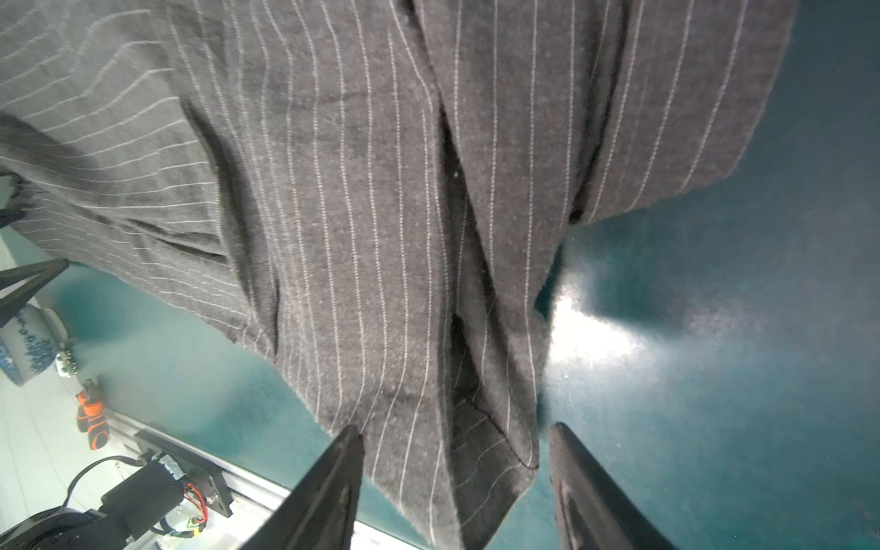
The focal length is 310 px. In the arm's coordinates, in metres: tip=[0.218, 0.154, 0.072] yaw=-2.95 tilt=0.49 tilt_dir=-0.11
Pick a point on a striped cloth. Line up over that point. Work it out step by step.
Striped cloth: at (331, 170)
Going straight down, the gripper lands at: (486, 364)
Error right in the image ≈ -0.060 m
Error up in the image ≈ 0.074 m
Image right, in the arm's axes = (cos(yaw), sin(yaw)) = (cos(-2.95), sin(-2.95)) = (-0.982, -0.190)
Image up, in the arm's axes = (-sin(yaw), cos(yaw)) = (0.190, -0.982)
Move = error right × image right + error up × image up = -0.060 × (-0.982, -0.190) + 0.074 × (0.190, -0.982) = (0.073, -0.061) m
Goal = tip + move = (0.218, 0.154) + (0.073, -0.061) = (0.291, 0.093) m
Length of the move = √(0.073² + (-0.061)²) = 0.095 m
Lined up before moving (within 0.02 m)? 0.095 ≥ 0.02, so no
